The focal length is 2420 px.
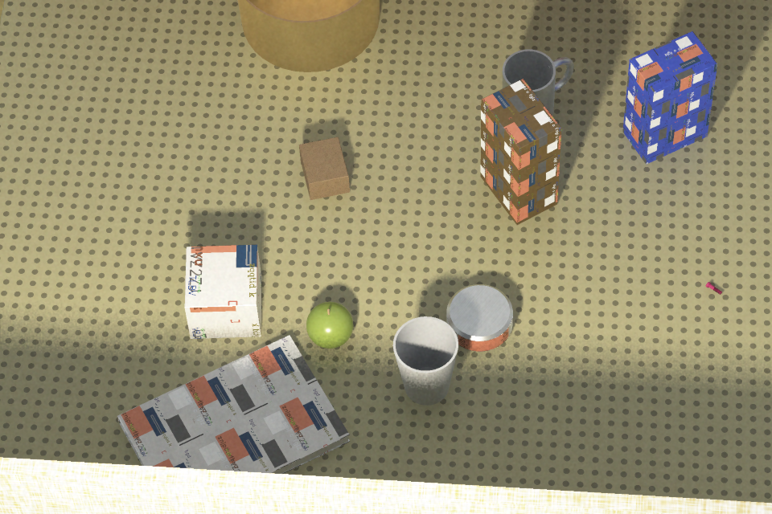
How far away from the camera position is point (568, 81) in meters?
3.329

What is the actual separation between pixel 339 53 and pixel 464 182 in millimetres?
261

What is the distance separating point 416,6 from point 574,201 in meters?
0.393

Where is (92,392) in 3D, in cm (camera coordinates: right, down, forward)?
(-37.4, 17.3, 308.7)

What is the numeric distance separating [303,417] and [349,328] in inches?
5.16

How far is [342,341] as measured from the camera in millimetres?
3084

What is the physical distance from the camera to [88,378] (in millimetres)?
3098

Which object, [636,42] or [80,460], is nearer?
[80,460]

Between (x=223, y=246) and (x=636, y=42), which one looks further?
(x=636, y=42)

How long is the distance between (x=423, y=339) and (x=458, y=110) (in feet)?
1.336

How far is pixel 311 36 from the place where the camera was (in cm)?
327.9

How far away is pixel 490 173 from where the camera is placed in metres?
3.204

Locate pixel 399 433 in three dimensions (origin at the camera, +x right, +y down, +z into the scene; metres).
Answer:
(0.017, 0.222, 3.043)

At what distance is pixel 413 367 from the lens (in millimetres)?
3079

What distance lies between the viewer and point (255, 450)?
301.6 cm

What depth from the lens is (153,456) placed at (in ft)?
9.891
